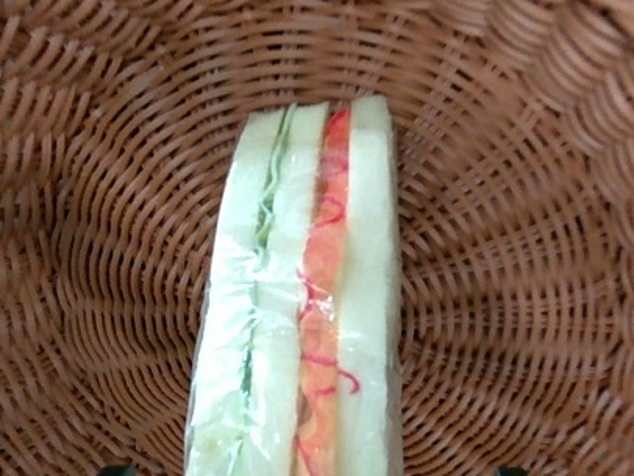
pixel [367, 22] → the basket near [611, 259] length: 0.114 m
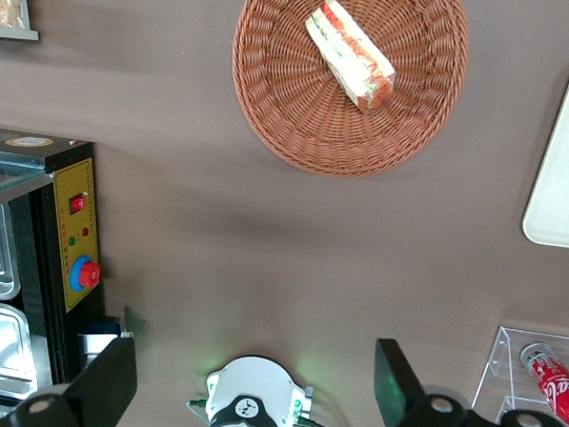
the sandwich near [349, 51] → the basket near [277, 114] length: 0.149 m
